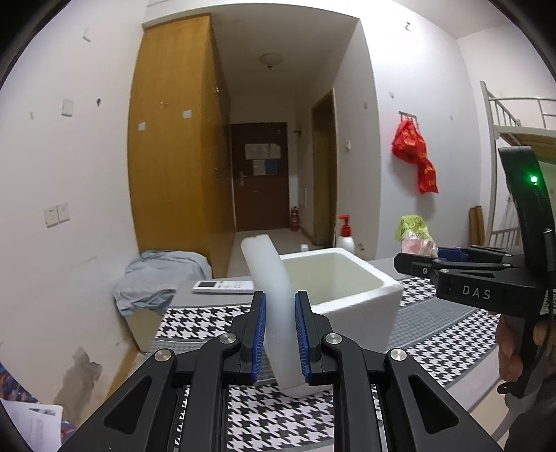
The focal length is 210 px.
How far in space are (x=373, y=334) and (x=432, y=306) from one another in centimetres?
31.8

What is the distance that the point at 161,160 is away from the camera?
1244 millimetres

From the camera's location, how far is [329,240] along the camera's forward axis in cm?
295.4

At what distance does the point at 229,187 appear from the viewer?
3275mm

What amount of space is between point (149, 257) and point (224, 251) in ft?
3.33

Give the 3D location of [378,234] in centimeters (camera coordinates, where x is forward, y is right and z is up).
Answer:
(153.3, 76.7, 5.6)

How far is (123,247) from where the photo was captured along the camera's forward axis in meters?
1.18

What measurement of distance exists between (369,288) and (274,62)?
2.88 m

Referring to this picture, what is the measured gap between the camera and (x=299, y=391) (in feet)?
0.80

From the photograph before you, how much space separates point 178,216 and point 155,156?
0.47m

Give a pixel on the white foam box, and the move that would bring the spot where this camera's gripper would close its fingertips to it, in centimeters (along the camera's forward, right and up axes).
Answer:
(354, 296), offset (10.2, 8.7, -2.8)

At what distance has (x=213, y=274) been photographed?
1.56m

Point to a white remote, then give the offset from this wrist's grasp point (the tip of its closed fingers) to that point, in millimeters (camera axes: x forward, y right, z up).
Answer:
(222,285), offset (438, -156, -85)

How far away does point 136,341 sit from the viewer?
112.6cm

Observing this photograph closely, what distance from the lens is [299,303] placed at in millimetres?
109

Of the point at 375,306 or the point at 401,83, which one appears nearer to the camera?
the point at 375,306

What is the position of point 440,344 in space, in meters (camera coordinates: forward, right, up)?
(0.298, 0.318, -0.203)

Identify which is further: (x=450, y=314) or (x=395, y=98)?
(x=395, y=98)

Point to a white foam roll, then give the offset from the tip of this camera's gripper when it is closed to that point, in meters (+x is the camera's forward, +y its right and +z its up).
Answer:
[271,278], offset (0.003, -0.005, 0.012)

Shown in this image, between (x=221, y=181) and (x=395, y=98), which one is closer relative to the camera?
(x=395, y=98)
